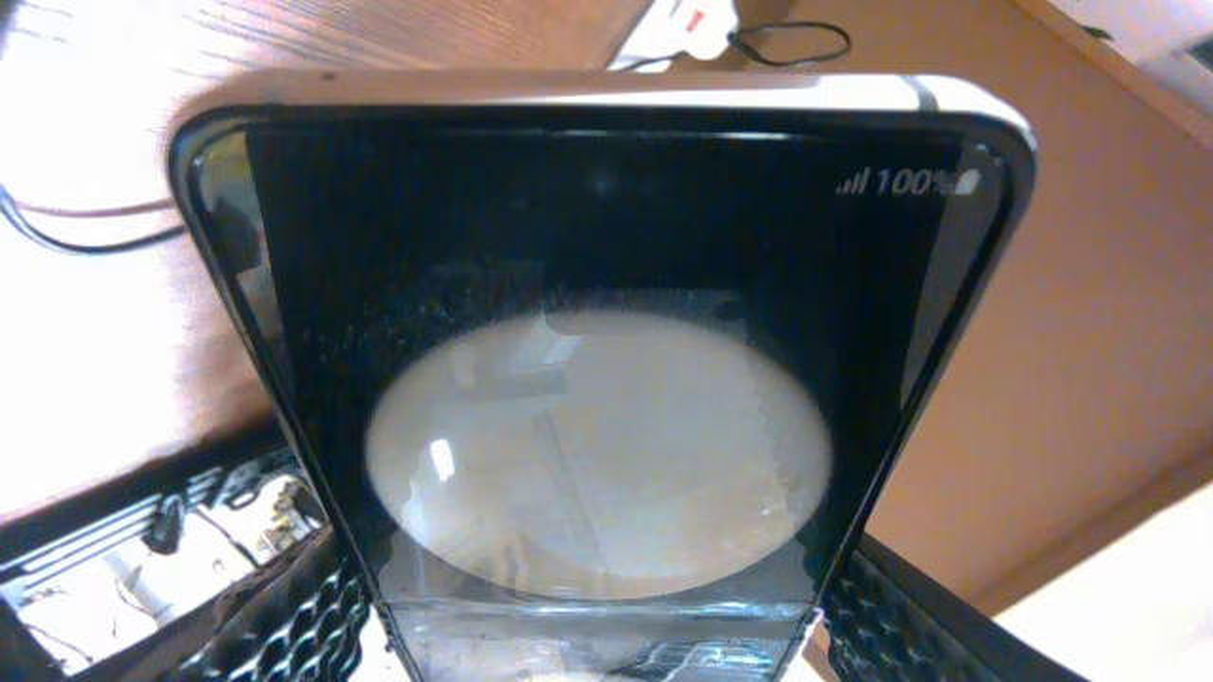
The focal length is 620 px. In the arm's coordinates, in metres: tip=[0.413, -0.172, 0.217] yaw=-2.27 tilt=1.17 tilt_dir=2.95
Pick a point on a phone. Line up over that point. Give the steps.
Phone: at (599, 287)
Going straight down, the gripper lands at: (601, 559)
Offset right in the picture ≈ 0.025 m
Offset up in the picture ≈ 0.039 m
Picture right, in the arm's axes = (cos(yaw), sin(yaw)) = (cos(-2.27), sin(-2.27)) = (-0.644, -0.765)
Picture up, in the arm's axes = (-sin(yaw), cos(yaw)) = (0.765, -0.644)
Move = offset right * picture right + offset up * picture up = 0.025 * (-0.644, -0.765) + 0.039 * (0.765, -0.644) = (0.014, -0.044) m
Goal = tip + move = (0.413, -0.172) + (0.014, -0.044) = (0.427, -0.216) m
Distance to move = sqrt(0.014^2 + (-0.044)^2) = 0.046 m
Lined up already (within 0.02 m)? 0.046 >= 0.02, so no
